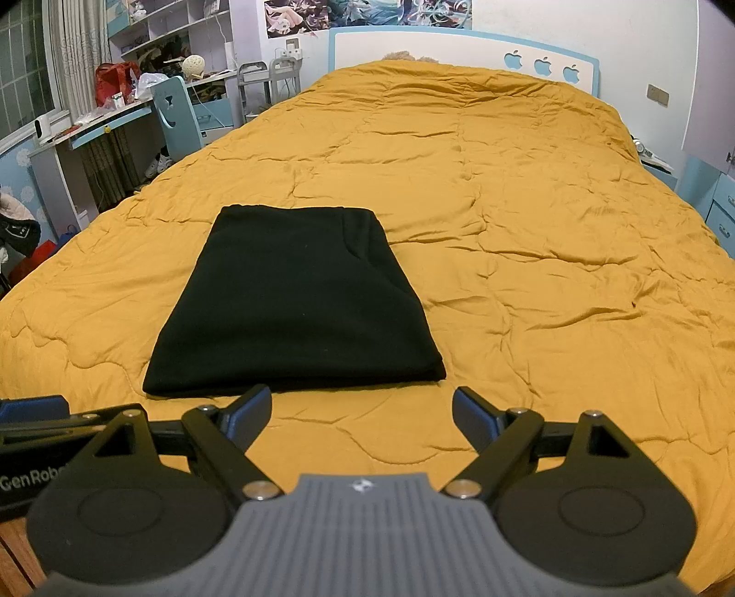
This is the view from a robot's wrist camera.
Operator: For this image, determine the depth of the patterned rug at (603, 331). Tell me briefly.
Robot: I can't find the patterned rug in this picture.
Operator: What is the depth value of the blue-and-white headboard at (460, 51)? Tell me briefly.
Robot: Close to 1.487 m.
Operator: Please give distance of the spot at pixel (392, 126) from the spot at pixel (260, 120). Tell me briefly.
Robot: Looks like 0.488 m.
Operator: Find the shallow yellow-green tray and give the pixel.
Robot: I'd need a view that shows the shallow yellow-green tray, and this one doesn't.
